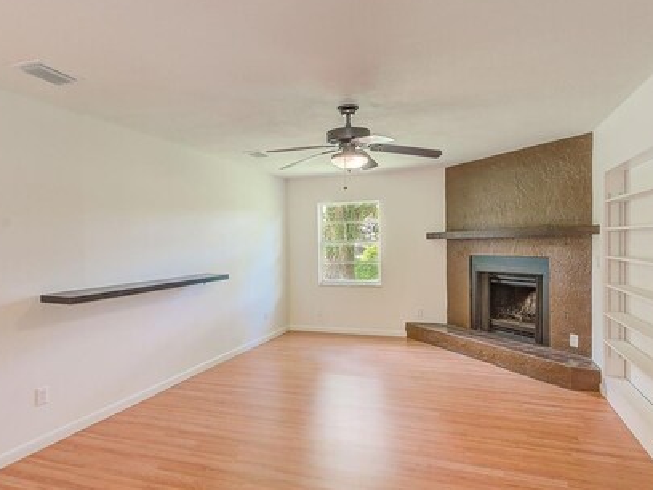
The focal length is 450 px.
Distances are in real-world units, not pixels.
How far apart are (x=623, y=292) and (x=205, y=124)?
351 centimetres

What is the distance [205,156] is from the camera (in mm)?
4931

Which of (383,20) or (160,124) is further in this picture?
(160,124)

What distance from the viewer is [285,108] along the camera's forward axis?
333 centimetres

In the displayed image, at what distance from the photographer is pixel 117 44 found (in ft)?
7.27

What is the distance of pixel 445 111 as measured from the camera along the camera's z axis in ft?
11.6

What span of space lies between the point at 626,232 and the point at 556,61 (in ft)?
6.03

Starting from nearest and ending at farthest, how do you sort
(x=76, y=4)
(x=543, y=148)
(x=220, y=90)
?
(x=76, y=4) → (x=220, y=90) → (x=543, y=148)

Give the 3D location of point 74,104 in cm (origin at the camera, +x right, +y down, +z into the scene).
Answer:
(-180, -100, 316)

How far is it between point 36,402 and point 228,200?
2.95 metres

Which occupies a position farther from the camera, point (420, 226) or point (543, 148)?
point (420, 226)

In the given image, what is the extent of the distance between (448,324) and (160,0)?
5.39 meters

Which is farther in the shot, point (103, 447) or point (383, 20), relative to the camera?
point (103, 447)

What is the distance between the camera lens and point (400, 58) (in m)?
2.49

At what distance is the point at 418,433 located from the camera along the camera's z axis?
3276mm

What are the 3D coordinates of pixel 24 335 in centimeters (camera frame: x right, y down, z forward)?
(-202, 60, 295)

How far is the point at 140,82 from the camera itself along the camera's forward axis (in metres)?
2.75

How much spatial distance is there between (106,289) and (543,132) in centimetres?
409

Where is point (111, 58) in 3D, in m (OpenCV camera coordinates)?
(-1.16, -1.00, 2.39)

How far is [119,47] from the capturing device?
225cm

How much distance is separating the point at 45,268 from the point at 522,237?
4.54 m

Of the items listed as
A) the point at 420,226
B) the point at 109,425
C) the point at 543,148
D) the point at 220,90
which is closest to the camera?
the point at 220,90

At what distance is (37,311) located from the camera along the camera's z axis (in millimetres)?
3037
